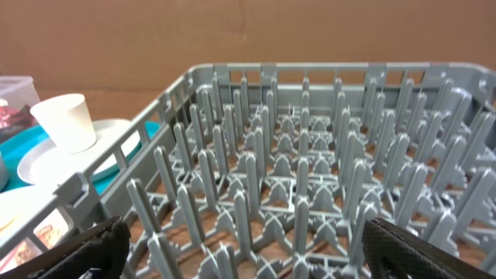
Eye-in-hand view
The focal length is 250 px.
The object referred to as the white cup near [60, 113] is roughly 10.3 cm long.
